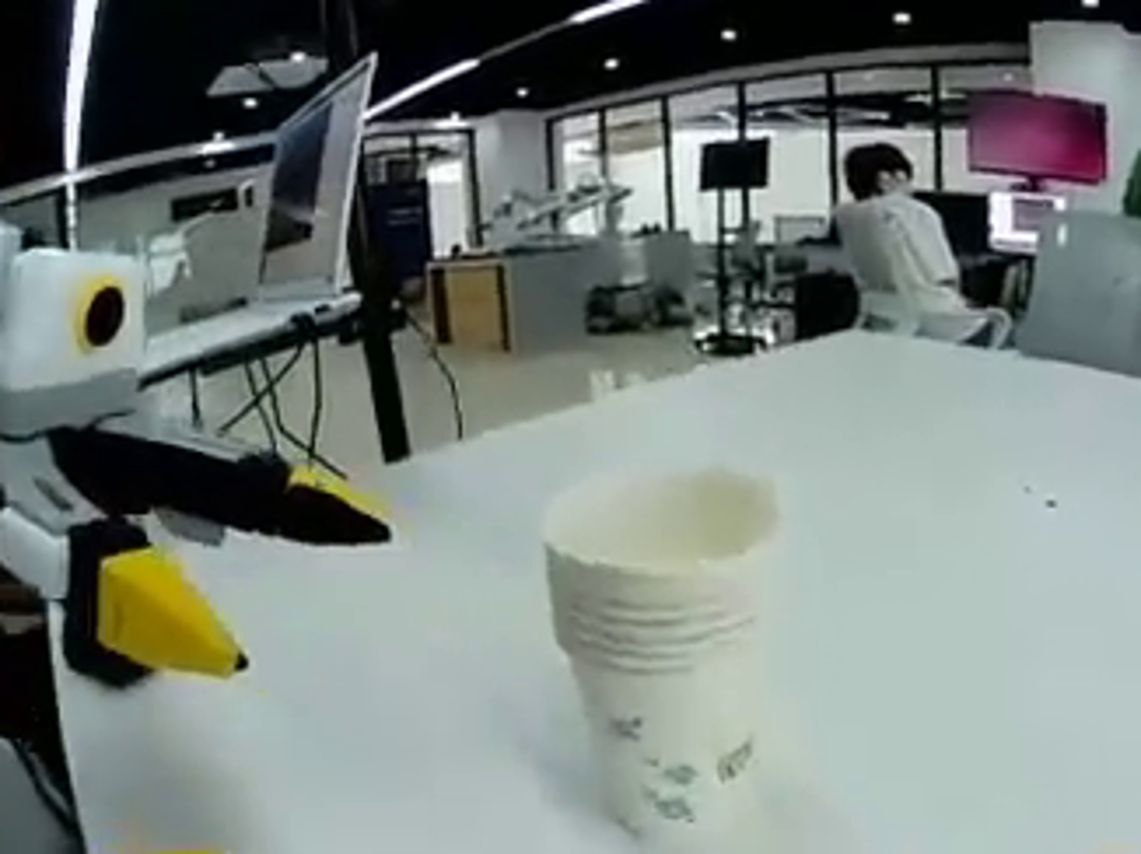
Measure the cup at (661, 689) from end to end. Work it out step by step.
Physical span ~ 12.6 cm
Edges: (661, 477), (661, 834)
Apparent span = 834 - 477 = 357 px
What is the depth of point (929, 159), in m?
4.680
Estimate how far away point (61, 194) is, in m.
3.974
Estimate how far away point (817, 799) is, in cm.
25.8
